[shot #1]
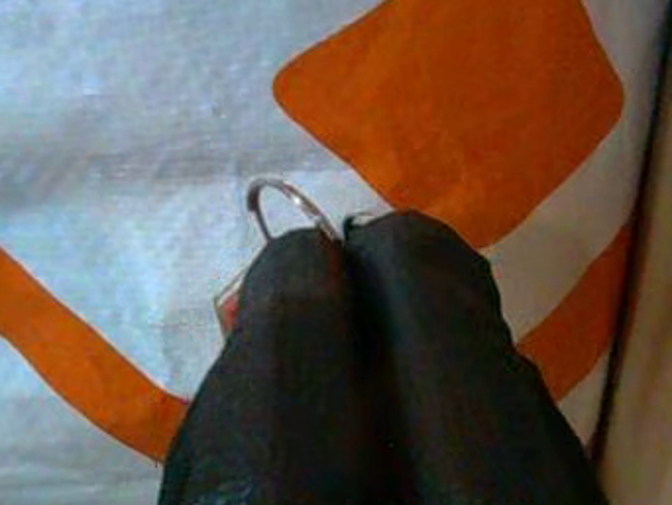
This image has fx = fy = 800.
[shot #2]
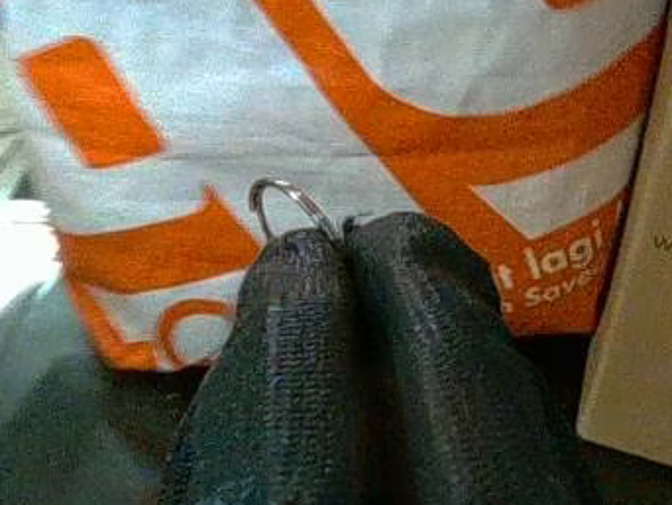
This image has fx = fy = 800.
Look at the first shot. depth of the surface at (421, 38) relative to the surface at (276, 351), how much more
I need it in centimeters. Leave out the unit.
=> 7.0
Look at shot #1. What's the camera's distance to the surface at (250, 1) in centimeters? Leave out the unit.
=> 12.7
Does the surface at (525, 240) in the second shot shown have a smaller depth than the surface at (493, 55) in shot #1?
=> no
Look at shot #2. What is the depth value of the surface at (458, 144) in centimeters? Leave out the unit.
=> 27.4
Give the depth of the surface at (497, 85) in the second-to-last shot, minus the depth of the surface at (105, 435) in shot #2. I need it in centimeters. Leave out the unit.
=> -21.5
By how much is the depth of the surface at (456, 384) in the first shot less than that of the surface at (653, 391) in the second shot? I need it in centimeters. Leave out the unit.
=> 22.7
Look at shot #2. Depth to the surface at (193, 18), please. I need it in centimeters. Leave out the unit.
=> 25.4
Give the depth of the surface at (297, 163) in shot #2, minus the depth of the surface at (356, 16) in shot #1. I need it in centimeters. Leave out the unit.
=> 14.7
